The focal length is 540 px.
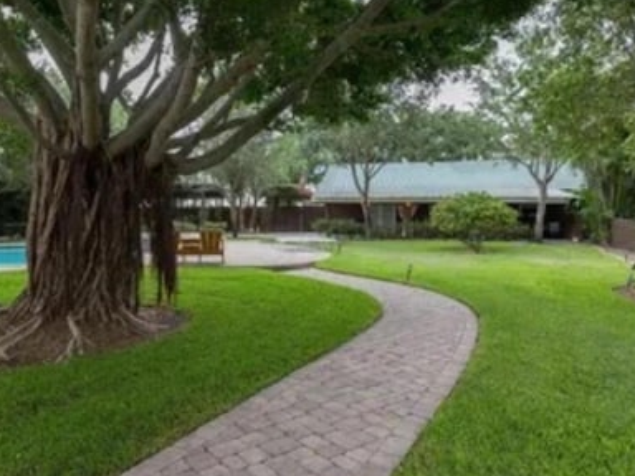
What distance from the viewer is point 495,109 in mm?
23785

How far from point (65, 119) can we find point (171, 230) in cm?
200

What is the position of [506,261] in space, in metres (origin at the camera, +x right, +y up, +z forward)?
(5.49, -0.68, 16.78)

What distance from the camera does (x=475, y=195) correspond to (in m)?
21.0

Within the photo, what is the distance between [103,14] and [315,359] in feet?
17.3

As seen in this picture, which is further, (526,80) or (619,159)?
(619,159)

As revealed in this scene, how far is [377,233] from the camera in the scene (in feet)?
94.5

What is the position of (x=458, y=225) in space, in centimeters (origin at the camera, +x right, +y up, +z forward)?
(507, 49, 2056)

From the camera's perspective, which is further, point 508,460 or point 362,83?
point 362,83

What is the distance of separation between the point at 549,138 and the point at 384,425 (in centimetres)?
1032

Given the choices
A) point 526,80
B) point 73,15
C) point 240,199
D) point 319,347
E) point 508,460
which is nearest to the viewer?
point 508,460

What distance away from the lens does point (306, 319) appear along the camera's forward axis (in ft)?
24.6

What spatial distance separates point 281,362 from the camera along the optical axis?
18.2ft

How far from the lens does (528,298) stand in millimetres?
9817

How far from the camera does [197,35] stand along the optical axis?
435 centimetres

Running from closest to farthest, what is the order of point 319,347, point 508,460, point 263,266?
1. point 508,460
2. point 319,347
3. point 263,266

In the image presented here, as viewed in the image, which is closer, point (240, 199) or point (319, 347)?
point (319, 347)

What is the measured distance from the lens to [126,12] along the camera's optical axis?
22.6ft

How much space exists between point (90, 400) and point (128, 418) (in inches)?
21.3

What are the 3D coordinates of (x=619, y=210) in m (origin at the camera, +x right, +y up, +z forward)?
(13.50, 1.30, 26.28)

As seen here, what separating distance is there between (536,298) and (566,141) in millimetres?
3586

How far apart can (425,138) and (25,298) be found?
28.0 m

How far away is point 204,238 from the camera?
13.8 meters
